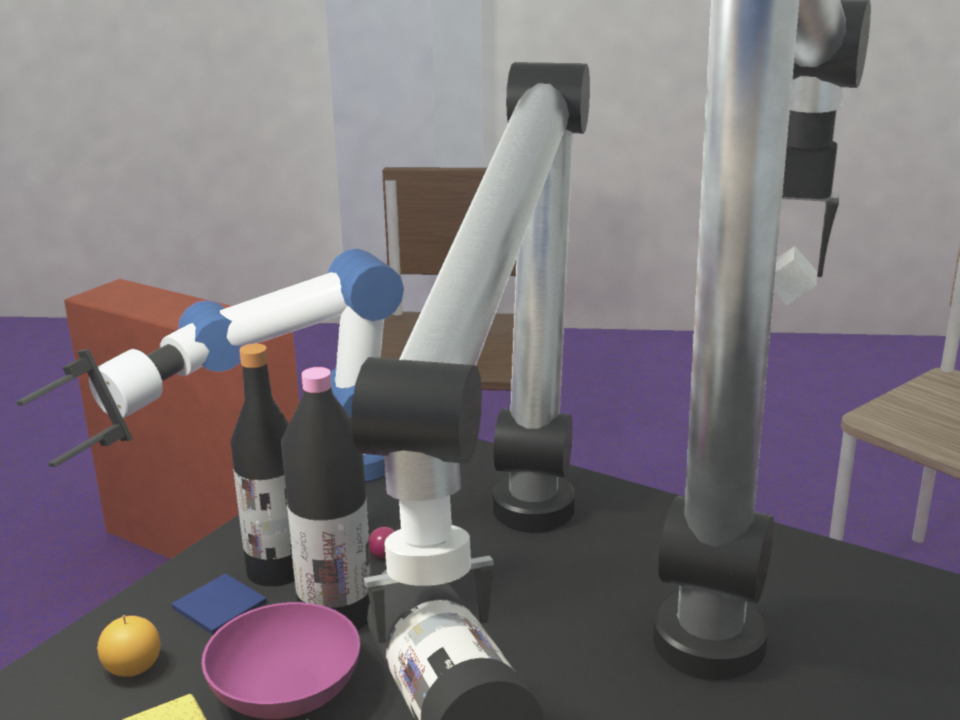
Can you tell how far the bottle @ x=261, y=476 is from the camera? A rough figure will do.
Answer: approx. 1.3 meters
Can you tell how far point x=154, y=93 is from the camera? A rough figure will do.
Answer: approx. 3.8 meters
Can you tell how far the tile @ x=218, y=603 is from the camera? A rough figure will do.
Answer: approx. 1.3 meters
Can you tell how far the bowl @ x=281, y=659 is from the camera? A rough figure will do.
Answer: approx. 1.2 meters
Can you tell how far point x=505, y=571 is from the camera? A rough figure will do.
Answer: approx. 1.4 meters
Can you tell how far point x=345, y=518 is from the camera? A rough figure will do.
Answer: approx. 1.2 meters
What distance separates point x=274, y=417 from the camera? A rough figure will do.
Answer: approx. 1.3 meters
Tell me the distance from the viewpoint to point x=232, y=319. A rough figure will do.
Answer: approx. 1.5 meters
